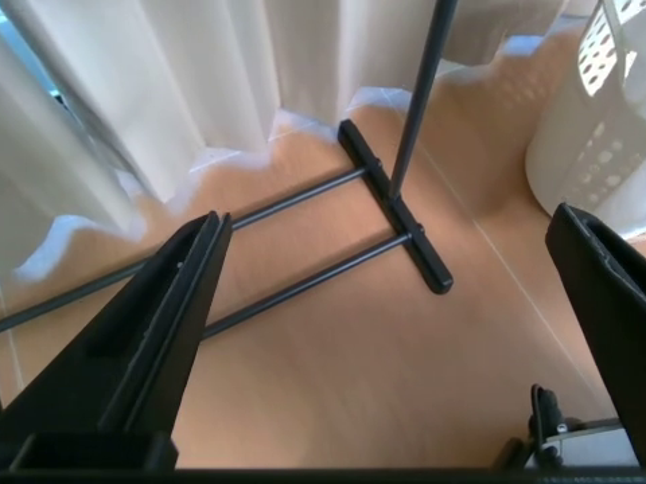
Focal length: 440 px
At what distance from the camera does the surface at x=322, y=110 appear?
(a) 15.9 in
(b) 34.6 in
b

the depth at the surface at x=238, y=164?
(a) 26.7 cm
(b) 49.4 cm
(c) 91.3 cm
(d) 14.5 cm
c

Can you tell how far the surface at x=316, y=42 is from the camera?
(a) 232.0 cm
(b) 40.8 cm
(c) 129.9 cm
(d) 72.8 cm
d

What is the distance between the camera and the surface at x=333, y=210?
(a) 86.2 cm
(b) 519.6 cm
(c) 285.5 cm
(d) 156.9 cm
a

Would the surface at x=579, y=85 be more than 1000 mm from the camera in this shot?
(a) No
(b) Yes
a

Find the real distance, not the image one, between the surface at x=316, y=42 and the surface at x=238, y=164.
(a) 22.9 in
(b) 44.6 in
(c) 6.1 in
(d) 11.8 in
d

